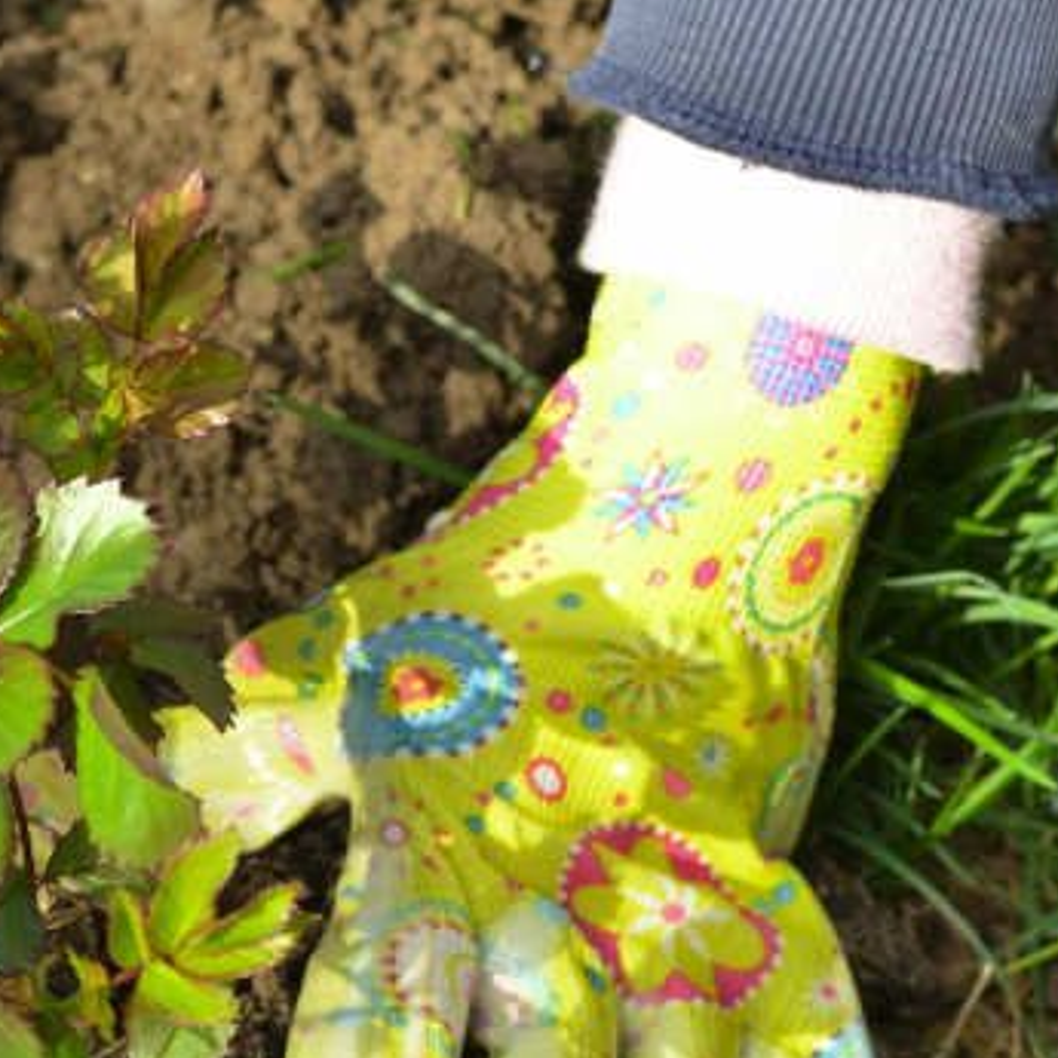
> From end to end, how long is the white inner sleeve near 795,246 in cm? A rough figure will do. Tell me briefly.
At full length, the white inner sleeve near 795,246 measures close to 8 centimeters.
